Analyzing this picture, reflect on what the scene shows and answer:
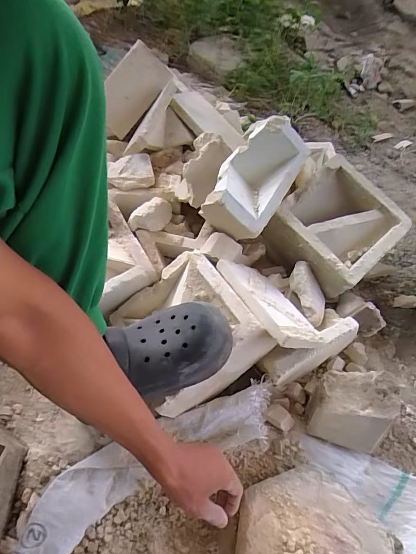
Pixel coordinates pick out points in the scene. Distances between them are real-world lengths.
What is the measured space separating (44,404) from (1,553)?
7.51 inches

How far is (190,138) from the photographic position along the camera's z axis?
795 mm

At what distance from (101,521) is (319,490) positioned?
0.299 m

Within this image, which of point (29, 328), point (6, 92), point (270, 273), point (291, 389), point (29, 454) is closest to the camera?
point (6, 92)

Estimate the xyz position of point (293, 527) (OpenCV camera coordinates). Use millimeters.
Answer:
(109, 319, 461)

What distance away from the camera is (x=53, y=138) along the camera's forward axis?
0.273 meters

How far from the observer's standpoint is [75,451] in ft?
1.748

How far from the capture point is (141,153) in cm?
75.2

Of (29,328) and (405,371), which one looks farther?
(405,371)

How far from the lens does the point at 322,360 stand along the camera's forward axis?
636 mm

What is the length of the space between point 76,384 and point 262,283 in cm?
37.4

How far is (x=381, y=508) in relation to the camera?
0.517 m

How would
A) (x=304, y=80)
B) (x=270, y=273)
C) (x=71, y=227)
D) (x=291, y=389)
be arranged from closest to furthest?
(x=71, y=227) → (x=291, y=389) → (x=270, y=273) → (x=304, y=80)

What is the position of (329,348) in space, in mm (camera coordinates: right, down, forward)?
(201, 118, 599)

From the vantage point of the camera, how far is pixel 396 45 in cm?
194.6

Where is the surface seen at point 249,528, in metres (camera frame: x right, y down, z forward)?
(0.053, 0.323, 0.465)

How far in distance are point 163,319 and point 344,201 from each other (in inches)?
16.81

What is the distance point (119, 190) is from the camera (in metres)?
0.714

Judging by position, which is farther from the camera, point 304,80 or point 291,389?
point 304,80

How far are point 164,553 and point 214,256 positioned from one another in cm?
44.4

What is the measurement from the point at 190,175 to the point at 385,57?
5.910ft

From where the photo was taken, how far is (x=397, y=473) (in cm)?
53.3

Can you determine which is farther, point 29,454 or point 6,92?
point 29,454
